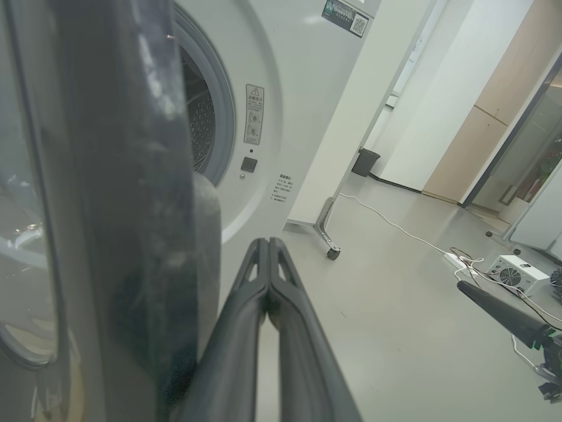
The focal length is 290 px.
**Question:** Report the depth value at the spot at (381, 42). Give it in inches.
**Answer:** 41.7 inches.

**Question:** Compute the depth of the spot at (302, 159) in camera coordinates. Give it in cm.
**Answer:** 44.8 centimeters.

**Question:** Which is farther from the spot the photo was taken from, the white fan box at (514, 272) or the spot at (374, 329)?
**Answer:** The white fan box at (514, 272).

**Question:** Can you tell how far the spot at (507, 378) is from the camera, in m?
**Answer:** 0.993 meters.

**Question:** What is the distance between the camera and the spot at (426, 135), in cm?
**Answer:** 347.2 centimeters.

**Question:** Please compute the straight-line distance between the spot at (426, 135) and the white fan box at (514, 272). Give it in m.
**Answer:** 2.071 meters.

